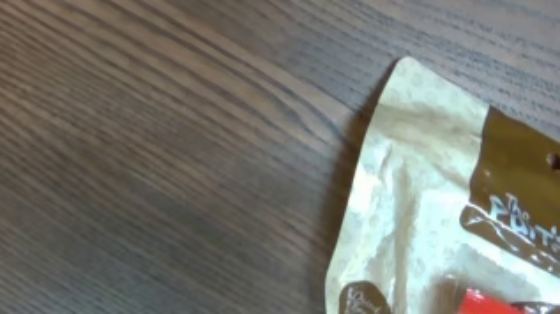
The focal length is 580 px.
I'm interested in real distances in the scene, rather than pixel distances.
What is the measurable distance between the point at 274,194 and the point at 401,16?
92 mm

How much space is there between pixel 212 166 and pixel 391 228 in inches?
3.10

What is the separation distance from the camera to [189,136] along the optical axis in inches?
9.66

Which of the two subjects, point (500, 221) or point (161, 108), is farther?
point (161, 108)

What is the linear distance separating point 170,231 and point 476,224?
0.124 meters

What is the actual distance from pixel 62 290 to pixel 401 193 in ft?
0.497

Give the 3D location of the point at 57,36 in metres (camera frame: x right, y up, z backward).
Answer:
(-0.095, 0.051, -0.241)

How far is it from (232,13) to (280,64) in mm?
29

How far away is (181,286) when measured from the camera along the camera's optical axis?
0.816 ft

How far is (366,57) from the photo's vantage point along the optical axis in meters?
0.247

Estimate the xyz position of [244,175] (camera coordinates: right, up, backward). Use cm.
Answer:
(-1.6, -0.8, -24.7)

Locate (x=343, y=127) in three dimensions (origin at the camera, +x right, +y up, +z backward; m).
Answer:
(0.027, 0.012, -0.248)

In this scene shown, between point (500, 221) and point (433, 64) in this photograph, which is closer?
point (500, 221)

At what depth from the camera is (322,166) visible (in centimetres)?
24.9

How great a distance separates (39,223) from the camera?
0.803ft

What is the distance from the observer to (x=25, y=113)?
24.2cm

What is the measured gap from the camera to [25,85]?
0.241 metres

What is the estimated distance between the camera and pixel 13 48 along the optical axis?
0.788 feet

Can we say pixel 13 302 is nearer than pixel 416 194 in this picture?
No

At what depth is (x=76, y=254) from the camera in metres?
0.246

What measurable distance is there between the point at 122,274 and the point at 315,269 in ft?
0.278
